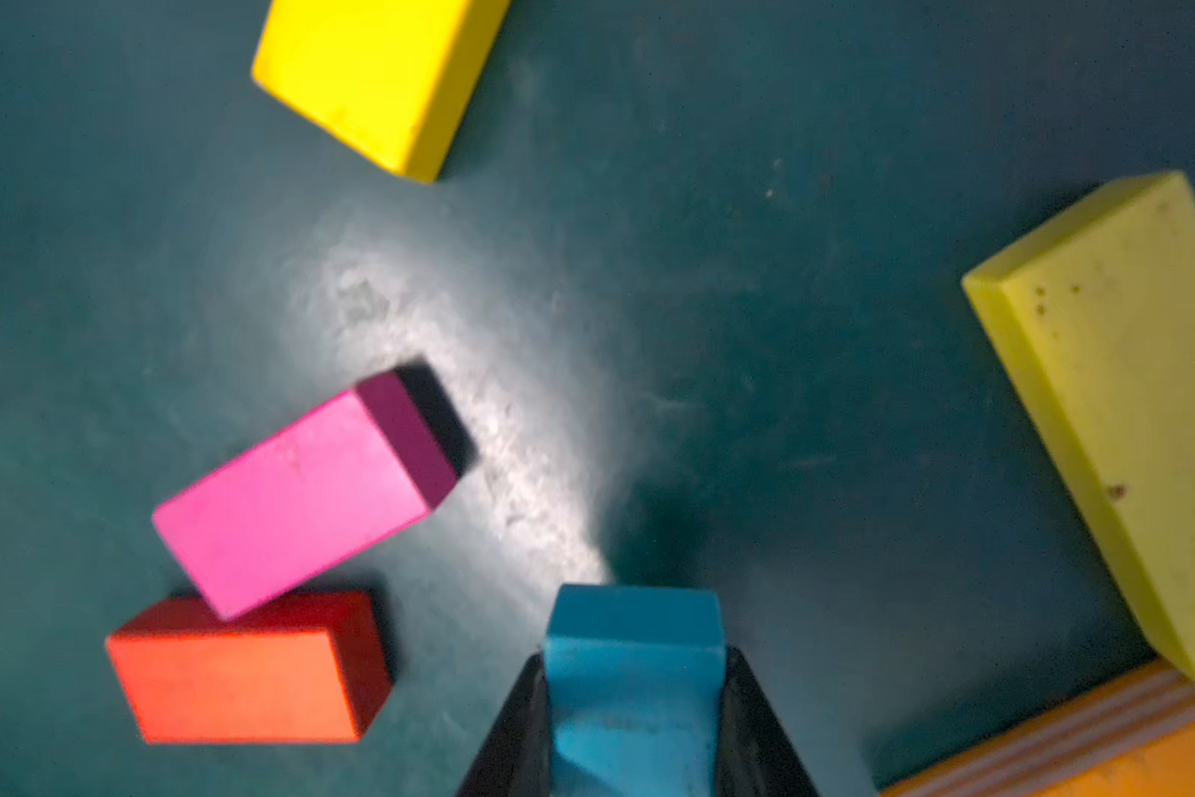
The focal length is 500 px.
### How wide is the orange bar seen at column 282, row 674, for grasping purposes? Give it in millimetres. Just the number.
31

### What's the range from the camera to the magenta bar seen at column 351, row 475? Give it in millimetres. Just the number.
103

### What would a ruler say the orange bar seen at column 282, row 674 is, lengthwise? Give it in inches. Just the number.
2.5

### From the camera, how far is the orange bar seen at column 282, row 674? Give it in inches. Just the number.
4.6

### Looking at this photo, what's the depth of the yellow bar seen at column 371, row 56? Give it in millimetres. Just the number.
84

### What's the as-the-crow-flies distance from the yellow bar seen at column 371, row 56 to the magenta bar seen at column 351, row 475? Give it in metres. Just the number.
0.072

